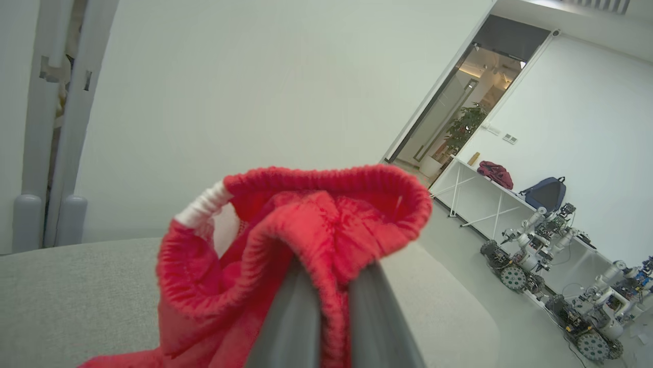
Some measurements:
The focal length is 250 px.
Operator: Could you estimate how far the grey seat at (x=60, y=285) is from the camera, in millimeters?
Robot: Approximately 263 millimeters
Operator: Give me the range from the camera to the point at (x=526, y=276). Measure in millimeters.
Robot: Approximately 2464 millimeters
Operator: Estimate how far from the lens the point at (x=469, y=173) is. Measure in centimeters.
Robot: Approximately 364.3 centimeters
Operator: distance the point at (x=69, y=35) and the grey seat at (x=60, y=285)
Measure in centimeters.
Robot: Approximately 37.4 centimeters
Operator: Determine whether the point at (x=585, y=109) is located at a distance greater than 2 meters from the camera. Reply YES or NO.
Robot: YES
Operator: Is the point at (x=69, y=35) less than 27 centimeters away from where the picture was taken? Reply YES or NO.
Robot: NO
